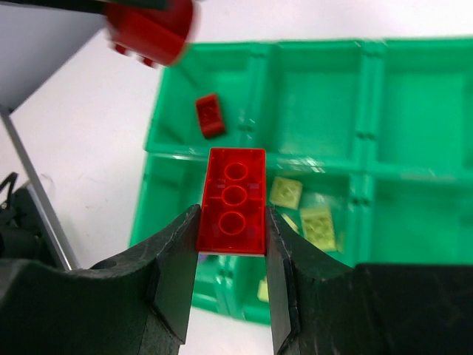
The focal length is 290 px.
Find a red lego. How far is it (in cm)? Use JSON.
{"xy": [233, 201], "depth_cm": 14.9}
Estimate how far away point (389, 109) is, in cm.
35.4
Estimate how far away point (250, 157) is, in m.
0.16
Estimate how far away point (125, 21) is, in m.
0.13
